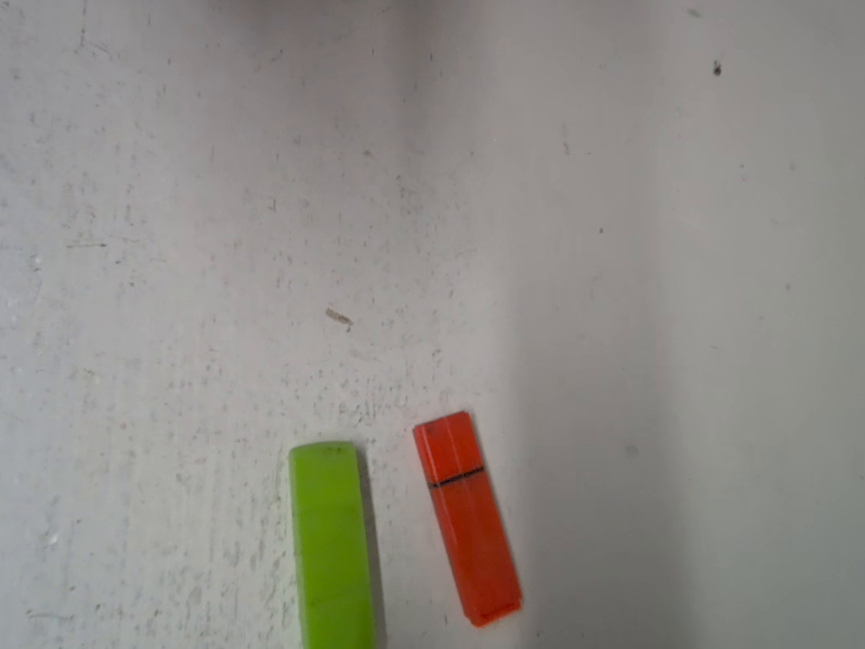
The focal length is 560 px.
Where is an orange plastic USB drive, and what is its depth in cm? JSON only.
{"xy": [466, 521], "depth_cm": 15.8}
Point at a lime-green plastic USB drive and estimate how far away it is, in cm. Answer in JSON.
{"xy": [336, 568], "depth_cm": 14.4}
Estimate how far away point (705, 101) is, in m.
0.23
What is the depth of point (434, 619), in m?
0.16
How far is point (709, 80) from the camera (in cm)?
22.8
